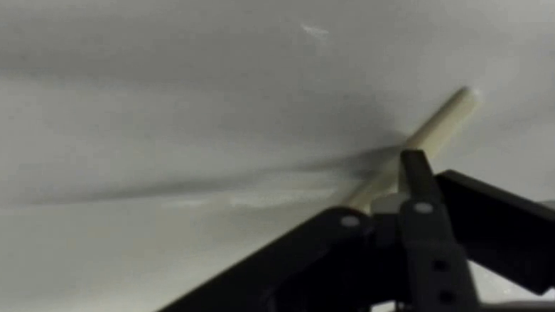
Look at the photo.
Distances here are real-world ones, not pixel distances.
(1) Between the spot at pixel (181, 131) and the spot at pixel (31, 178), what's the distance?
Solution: 3.4 centimeters.
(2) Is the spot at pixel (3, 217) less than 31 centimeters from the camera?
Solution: Yep.
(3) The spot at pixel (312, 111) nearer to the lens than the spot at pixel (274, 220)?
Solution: Yep.
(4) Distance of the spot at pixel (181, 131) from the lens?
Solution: 12.8 centimeters.
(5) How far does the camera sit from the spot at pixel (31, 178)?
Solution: 12.1 centimeters.
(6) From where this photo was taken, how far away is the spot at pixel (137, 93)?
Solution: 11.5 centimeters.
